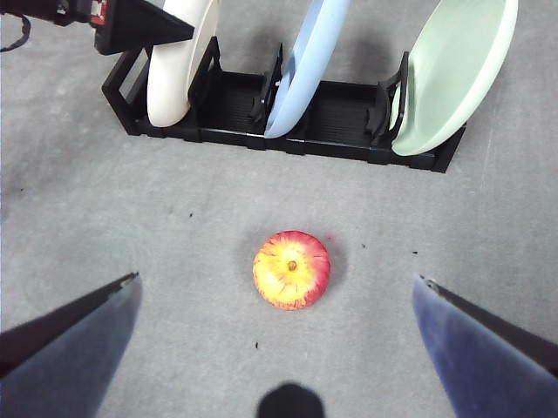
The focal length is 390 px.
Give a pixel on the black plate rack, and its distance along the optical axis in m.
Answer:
[340, 120], 0.504 m

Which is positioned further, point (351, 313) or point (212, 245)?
point (212, 245)

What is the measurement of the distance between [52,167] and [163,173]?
0.466 ft

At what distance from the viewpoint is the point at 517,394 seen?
0.085 metres

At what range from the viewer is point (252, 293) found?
39.9cm

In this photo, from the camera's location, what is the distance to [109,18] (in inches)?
12.48

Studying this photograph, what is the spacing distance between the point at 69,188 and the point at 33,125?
13.1 cm

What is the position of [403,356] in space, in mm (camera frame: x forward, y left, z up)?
(362, -107, -137)

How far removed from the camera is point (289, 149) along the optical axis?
481 mm

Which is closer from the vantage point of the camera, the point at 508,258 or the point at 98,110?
the point at 508,258

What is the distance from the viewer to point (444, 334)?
0.113 meters

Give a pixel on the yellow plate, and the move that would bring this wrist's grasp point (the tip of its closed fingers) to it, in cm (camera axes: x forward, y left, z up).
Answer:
[177, 69], offset (25.0, 10.5, 16.1)

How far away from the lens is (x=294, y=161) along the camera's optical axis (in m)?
0.480

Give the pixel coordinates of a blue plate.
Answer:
[302,70]

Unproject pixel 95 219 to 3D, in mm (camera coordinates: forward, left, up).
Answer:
(450, 217, -13)

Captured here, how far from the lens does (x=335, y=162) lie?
0.476 m

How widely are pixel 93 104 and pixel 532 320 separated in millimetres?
583

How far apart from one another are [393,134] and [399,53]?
7.72 inches

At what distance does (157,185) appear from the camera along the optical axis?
1.544 feet

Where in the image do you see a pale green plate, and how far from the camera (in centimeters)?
[448,74], 43.4 centimeters

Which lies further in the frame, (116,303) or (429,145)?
(429,145)
